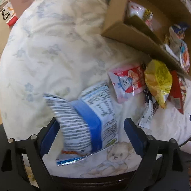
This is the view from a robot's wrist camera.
Query: Is the floral bedsheet seen at (44,58) or is the printed teddy bear seen at (114,157) the farther one from the camera?
Result: the printed teddy bear
Query: I want to know how far pixel (161,138) is from the camera. A rough figure will do.
Result: 19 centimetres
Query: Which one is closer up, the cardboard box seen at (132,33) or the yellow packet seen at (158,79)?
Result: the cardboard box
